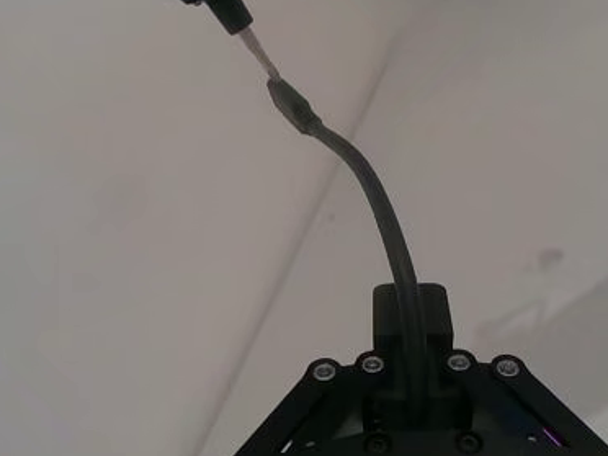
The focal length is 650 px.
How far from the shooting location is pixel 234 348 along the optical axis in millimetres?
597

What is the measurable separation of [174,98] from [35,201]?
6.57 inches

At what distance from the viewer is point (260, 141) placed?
2.244 ft

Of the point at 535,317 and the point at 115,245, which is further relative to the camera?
the point at 115,245

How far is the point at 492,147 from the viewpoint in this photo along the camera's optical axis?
53.3cm

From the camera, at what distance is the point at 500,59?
652 millimetres

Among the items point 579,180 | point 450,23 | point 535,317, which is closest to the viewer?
point 535,317

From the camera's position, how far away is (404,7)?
924mm

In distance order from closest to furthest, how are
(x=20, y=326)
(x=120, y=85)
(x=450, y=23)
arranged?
(x=20, y=326) → (x=120, y=85) → (x=450, y=23)

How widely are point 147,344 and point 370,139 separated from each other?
1.067ft

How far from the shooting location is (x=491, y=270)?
1.367 ft

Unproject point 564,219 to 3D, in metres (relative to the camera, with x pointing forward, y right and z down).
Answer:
(0.406, 0.171, -0.005)

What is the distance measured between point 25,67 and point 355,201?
303mm

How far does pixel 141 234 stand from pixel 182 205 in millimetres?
50

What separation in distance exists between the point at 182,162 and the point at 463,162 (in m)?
0.26

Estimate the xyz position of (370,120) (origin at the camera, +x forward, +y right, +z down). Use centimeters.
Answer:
(75.9, 8.0, -12.8)

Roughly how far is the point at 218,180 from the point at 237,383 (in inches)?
7.89

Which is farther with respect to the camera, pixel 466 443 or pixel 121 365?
pixel 121 365

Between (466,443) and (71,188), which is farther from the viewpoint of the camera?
(71,188)

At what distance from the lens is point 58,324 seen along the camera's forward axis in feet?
1.68

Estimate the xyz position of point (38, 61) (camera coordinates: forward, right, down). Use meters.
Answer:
(0.551, -0.214, -0.136)

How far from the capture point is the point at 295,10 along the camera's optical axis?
2.505ft

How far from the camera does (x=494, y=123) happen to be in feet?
1.84
